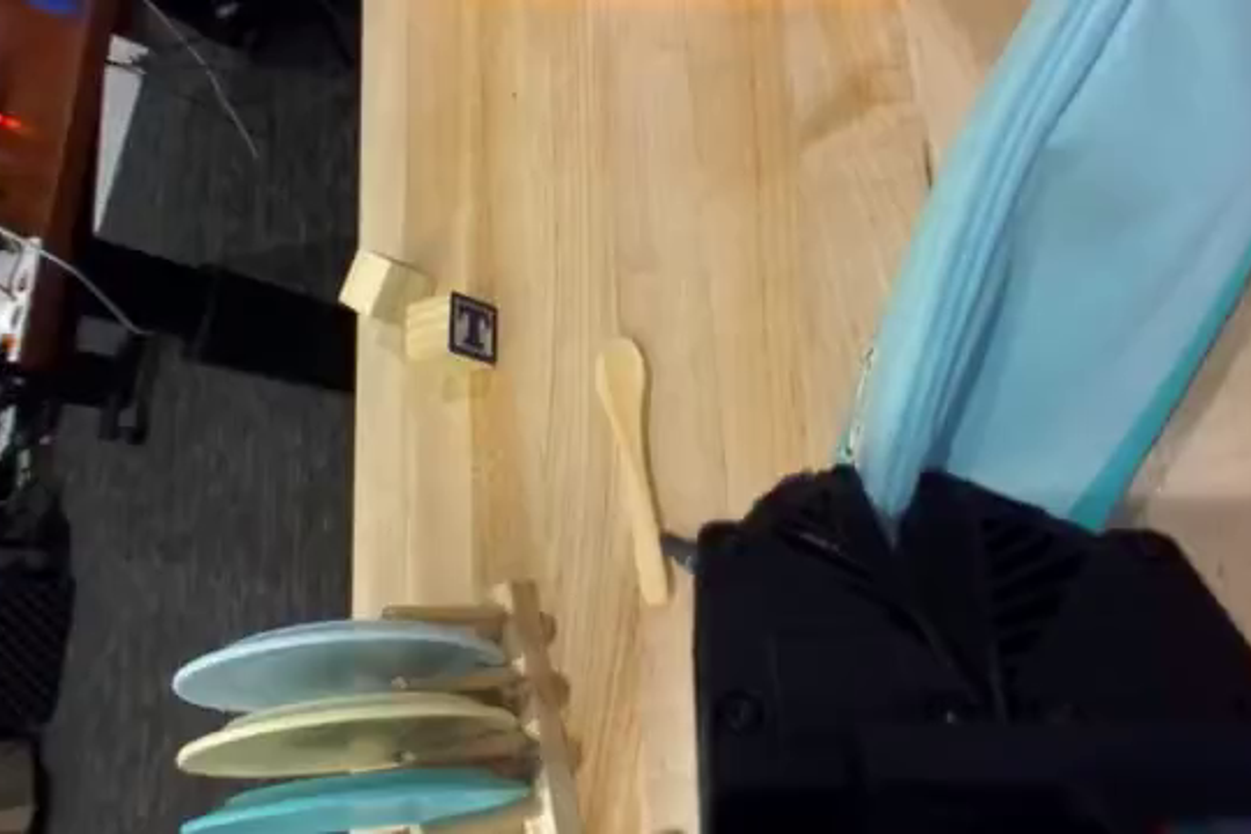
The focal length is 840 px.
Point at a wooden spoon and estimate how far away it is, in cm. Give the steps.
Location: (619, 362)
Edge pixels: (616, 339), (644, 601)
Span in the image = sqrt((644 - 616)**2 + (601 - 339)**2) = 263 px
True span ~ 10.9 cm
Distance = focal length * true span / span in the image = 840 * 10.9 / 263 = 34.8 cm
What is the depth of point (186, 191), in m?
2.492
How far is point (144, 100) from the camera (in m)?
2.771
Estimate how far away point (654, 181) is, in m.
0.363
